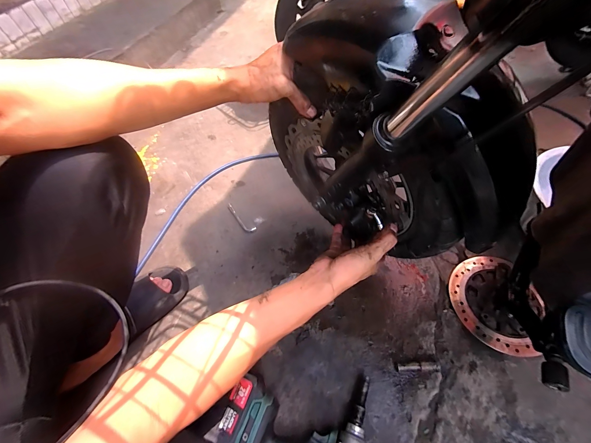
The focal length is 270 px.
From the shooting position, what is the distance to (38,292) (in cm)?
30.7

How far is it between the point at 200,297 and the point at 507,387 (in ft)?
2.08

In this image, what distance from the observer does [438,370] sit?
51.0cm

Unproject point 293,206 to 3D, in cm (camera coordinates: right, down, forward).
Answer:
(-0.5, -4.1, 73.9)

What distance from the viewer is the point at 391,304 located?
597 mm

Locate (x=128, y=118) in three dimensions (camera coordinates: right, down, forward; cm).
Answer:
(-19.2, -11.8, 31.1)

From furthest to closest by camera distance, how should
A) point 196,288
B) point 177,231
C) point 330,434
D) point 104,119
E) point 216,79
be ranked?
1. point 177,231
2. point 196,288
3. point 330,434
4. point 216,79
5. point 104,119

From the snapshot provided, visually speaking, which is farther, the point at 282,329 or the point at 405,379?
the point at 405,379

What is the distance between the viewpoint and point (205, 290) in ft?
2.06

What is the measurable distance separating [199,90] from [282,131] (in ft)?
0.68

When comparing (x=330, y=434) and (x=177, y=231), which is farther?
(x=177, y=231)

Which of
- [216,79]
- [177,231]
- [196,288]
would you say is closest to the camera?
[216,79]

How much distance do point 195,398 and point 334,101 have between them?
0.37 meters

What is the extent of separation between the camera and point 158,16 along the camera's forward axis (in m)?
1.21

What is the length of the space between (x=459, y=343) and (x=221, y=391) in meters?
0.48

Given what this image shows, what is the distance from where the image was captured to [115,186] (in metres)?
0.32

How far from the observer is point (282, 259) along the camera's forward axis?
66.9cm

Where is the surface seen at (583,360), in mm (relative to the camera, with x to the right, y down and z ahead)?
(286, 139, 270)

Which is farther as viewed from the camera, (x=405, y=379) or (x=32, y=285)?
(x=405, y=379)

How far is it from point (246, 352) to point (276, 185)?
538 mm

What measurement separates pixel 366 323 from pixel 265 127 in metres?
0.71

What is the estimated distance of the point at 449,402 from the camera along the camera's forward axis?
1.647 ft

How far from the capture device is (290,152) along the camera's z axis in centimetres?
52.5
